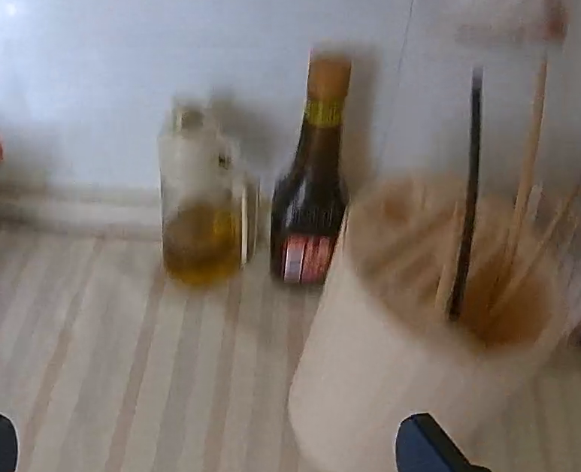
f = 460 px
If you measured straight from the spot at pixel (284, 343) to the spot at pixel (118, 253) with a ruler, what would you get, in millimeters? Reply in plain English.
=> It's about 213 millimetres.
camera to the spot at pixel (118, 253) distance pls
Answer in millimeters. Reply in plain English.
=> The spot at pixel (118, 253) sits about 490 millimetres away.
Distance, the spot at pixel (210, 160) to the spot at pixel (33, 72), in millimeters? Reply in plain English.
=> Best guess: 210 millimetres.
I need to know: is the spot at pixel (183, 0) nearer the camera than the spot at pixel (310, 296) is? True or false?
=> true
